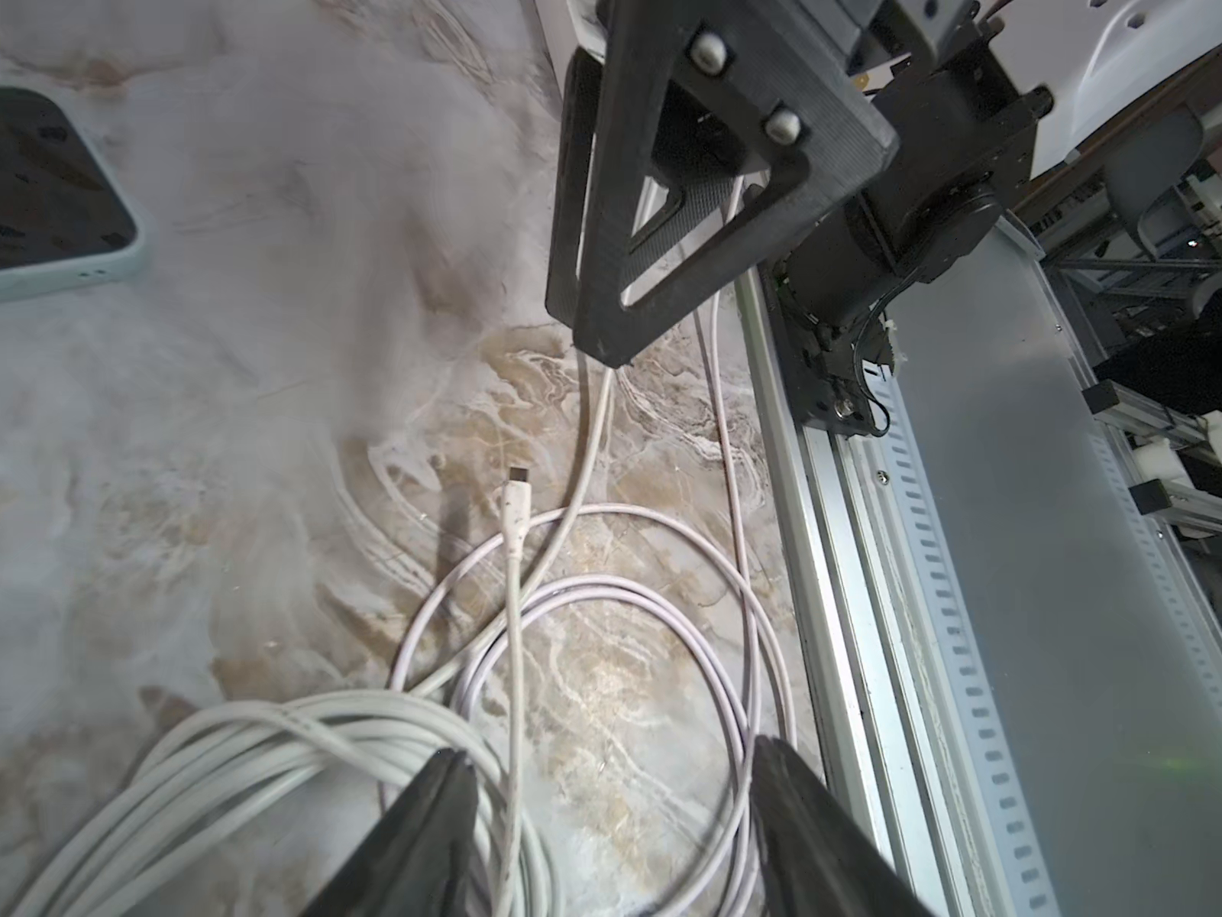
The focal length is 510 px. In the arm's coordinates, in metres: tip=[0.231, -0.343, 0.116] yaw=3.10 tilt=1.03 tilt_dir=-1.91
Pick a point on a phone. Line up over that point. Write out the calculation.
Phone: at (15, 221)
Going straight down, the gripper lands at: (488, 771)
Error right in the image ≈ -0.172 m
Error up in the image ≈ 0.148 m
Image right, in the arm's axes = (cos(yaw), sin(yaw)) = (cos(3.10), sin(3.10)) = (-0.999, 0.042)
Image up, in the arm's axes = (-sin(yaw), cos(yaw)) = (-0.042, -0.999)
Move = error right · image right + error up · image up = -0.172 · (-0.999, 0.042) + 0.148 · (-0.042, -0.999) = (0.166, -0.155) m
Target = tip + move = (0.231, -0.343) + (0.166, -0.155) = (0.397, -0.498) m
Distance to move = √(0.166² + (-0.155)²) = 0.227 m
Lined up already (within 0.02 m)? 0.227 ≥ 0.02, so no
